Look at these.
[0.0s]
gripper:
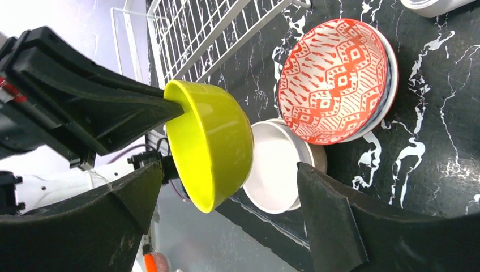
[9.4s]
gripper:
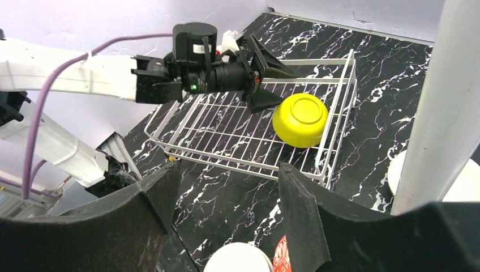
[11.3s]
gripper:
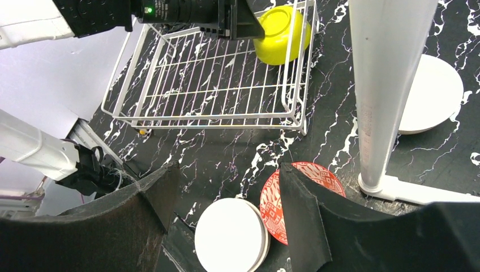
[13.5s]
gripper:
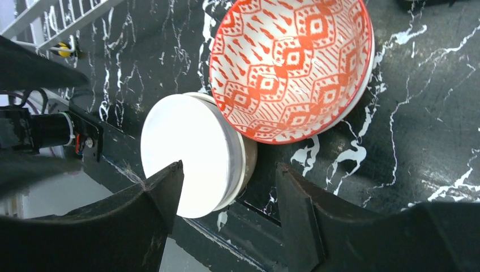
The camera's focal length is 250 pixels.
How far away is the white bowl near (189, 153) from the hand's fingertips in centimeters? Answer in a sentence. The gap is 7.3 cm.
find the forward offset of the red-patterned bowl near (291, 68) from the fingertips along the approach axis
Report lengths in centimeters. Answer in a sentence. The red-patterned bowl near (291, 68) is 9.8 cm ahead.
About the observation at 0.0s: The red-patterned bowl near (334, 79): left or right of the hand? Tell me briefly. Right for the red-patterned bowl near (334, 79).
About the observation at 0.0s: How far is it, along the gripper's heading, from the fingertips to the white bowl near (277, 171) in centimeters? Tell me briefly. Approx. 7.5 cm.
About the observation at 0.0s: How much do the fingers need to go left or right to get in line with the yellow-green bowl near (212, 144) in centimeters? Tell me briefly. Probably 1.0 cm left.
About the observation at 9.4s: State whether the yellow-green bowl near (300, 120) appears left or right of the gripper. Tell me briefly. Right, I think.
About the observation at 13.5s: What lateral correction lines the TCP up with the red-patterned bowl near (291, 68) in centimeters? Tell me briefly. Roughly 5.3 cm right for the red-patterned bowl near (291, 68).
